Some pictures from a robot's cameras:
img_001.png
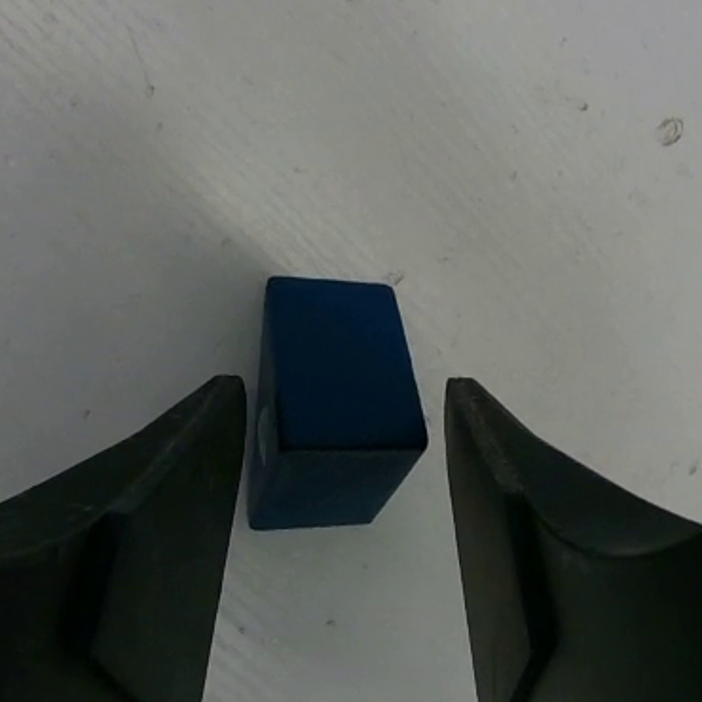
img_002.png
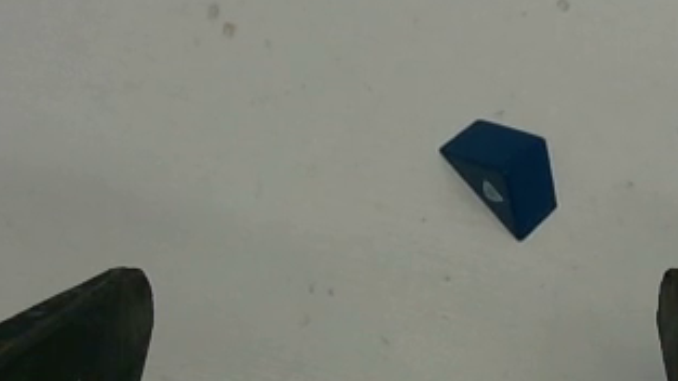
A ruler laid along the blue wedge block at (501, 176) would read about 2.2 inches.
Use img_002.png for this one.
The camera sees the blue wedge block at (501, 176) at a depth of 14.6 inches.
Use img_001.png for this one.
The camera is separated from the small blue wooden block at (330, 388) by 5.8 inches.
